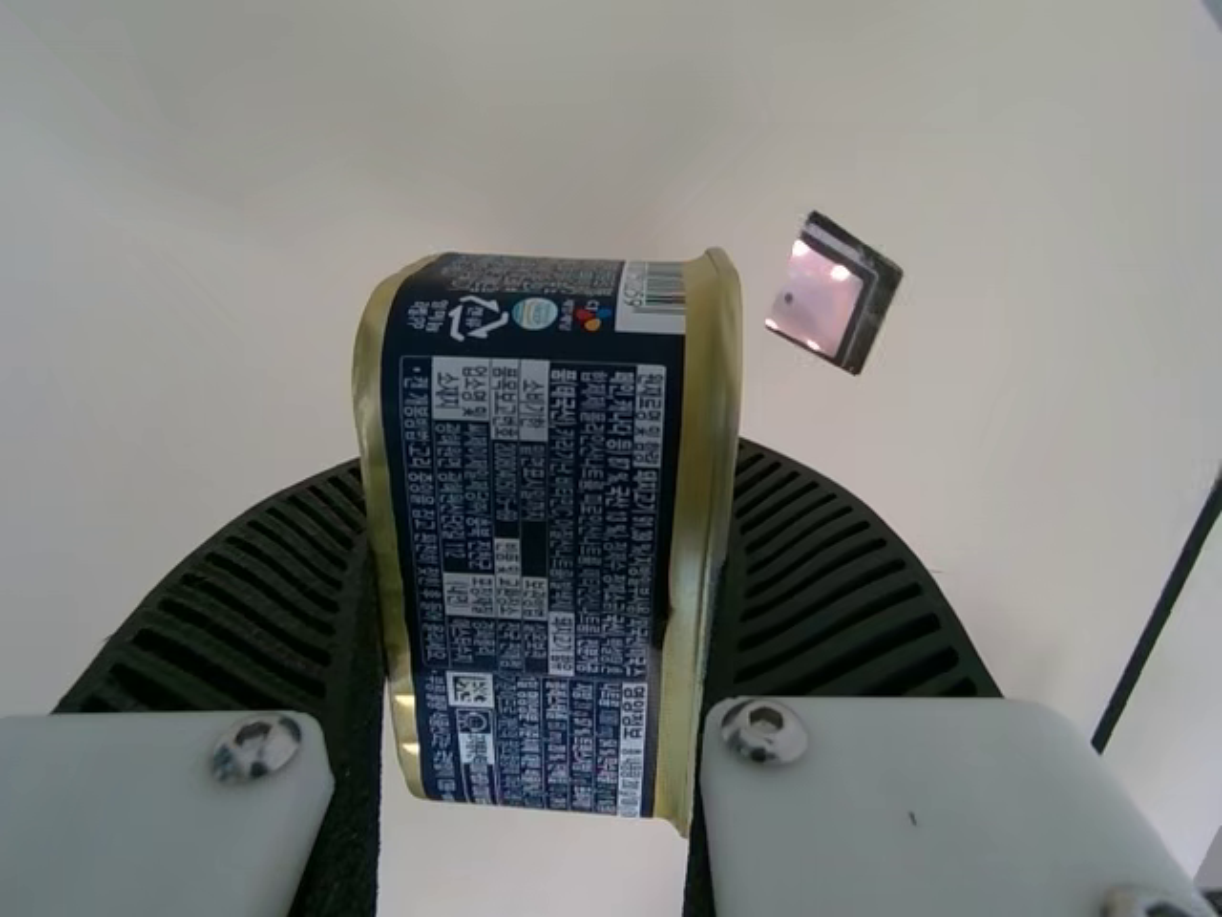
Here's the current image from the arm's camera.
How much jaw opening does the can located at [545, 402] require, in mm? 48mm
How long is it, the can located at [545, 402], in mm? 84mm
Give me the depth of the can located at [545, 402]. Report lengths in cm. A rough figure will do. 9cm
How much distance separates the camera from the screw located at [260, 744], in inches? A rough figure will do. 3in
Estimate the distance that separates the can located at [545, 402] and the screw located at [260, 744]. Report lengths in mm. 48mm
